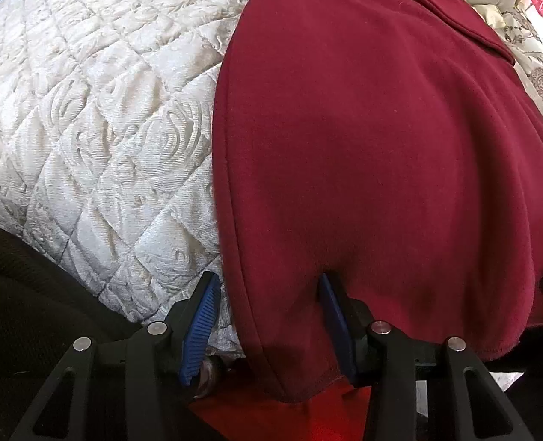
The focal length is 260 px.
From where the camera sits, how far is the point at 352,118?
0.101 meters

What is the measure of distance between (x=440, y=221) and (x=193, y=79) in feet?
0.445

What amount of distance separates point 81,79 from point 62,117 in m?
0.024

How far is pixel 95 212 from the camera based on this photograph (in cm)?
10.4

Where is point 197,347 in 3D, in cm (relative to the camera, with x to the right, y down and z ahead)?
(-2.4, 4.2, 7.7)

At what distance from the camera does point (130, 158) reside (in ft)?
0.326

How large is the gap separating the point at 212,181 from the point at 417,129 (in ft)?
0.322

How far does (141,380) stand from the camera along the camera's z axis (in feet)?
0.172

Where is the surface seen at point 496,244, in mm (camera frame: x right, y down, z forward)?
(123, 15, 104)

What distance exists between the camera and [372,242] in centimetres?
10.3

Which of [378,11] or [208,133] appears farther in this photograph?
[378,11]

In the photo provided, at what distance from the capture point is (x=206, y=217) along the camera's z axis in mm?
106

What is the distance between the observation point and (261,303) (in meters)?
0.093

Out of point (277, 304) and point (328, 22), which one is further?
point (328, 22)

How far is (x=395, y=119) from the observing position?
0.105 m

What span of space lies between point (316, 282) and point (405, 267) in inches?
1.68

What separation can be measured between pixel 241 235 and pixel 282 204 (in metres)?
0.019

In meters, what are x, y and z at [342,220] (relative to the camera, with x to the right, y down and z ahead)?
(0.028, 0.000, 0.102)

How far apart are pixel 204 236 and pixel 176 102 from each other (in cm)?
6.1

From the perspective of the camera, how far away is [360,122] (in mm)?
102
